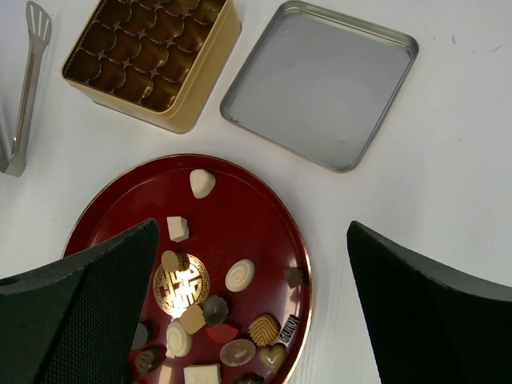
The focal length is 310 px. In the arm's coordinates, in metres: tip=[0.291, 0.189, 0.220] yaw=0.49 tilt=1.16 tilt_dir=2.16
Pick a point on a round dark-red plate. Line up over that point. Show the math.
Round dark-red plate: at (241, 222)
Going straight down, the gripper lands at: (297, 257)
Offset right in the image ~ -0.064 m
Offset up in the image ~ 0.041 m
Image right, in the arm's axes = (cos(yaw), sin(yaw)) = (cos(0.49), sin(0.49)) = (0.882, 0.471)
Image up, in the arm's axes = (-sin(yaw), cos(yaw)) = (-0.471, 0.882)
Move = offset right * image right + offset up * image up = -0.064 * (0.882, 0.471) + 0.041 * (-0.471, 0.882) = (-0.076, 0.006) m
Target = tip + move = (0.291, 0.189) + (-0.076, 0.006) = (0.215, 0.195) m
Distance to move = sqrt((-0.076)**2 + 0.006**2) = 0.076 m
Already lined up (within 0.02 m)? 0.076 >= 0.02, so no
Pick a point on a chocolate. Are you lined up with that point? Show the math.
Chocolate: at (216, 311)
Going straight down, the gripper lands at: (297, 257)
Offset right in the image ~ -0.084 m
Offset up in the image ~ -0.056 m
Image right, in the arm's axes = (cos(yaw), sin(yaw)) = (cos(0.49), sin(0.49)) = (0.882, 0.471)
Image up, in the arm's axes = (-sin(yaw), cos(yaw)) = (-0.471, 0.882)
Move = offset right * image right + offset up * image up = -0.084 * (0.882, 0.471) + (-0.056) * (-0.471, 0.882) = (-0.048, -0.089) m
Target = tip + move = (0.291, 0.189) + (-0.048, -0.089) = (0.243, 0.100) m
Distance to move = sqrt((-0.048)**2 + (-0.089)**2) = 0.101 m
Lined up (within 0.02 m)? 0.101 >= 0.02, so no
